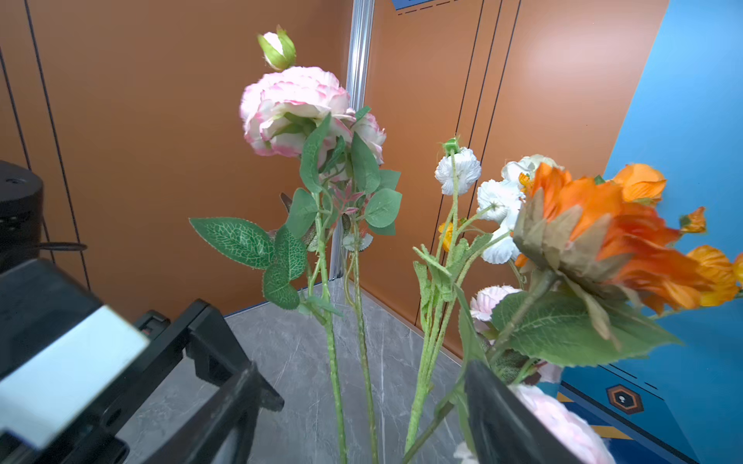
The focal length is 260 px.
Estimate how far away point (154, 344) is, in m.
0.153
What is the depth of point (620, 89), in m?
0.408
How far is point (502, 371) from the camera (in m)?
0.179
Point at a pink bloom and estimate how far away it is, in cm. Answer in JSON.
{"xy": [305, 92], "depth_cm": 17.1}
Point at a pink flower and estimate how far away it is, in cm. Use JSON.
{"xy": [569, 427], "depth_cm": 12.2}
